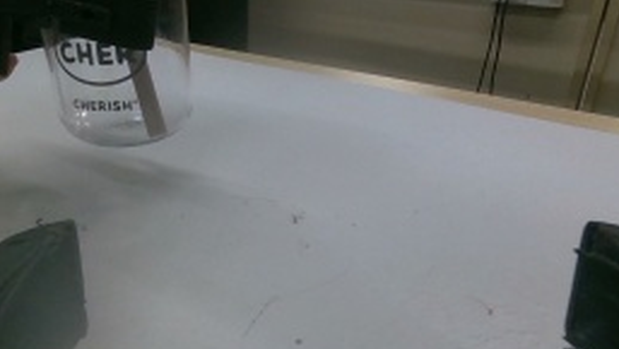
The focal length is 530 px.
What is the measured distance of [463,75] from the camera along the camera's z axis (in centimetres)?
152.7

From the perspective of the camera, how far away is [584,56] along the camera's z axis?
137.0 cm

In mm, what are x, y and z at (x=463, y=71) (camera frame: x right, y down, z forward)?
(430, -289, 1521)

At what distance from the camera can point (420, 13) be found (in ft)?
4.972

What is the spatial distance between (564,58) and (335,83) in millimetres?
1126

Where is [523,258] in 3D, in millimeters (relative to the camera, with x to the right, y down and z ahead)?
(97, 38, 241)

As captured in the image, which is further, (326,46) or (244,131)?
(326,46)

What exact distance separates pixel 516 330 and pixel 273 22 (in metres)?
1.662

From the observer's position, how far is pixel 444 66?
154.4 centimetres

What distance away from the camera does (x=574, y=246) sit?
9.85 inches

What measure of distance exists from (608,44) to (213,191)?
133.6 centimetres

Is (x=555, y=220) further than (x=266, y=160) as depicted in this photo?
No

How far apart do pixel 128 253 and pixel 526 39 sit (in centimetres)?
139.4

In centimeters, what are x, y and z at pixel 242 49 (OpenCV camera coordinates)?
(-19.2, -34.9, 148.3)

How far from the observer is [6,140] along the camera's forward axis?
0.357 metres

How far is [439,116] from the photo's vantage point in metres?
0.402

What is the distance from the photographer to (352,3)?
1.598 meters

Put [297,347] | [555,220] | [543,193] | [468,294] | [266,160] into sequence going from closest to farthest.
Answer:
[297,347]
[468,294]
[555,220]
[543,193]
[266,160]

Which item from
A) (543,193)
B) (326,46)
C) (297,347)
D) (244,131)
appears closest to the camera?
(297,347)

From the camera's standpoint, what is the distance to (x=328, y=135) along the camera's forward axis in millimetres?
368

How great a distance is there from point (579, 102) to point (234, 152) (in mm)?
1313

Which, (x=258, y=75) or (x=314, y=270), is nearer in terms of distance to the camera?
(x=314, y=270)

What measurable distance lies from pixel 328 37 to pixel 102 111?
4.871 ft
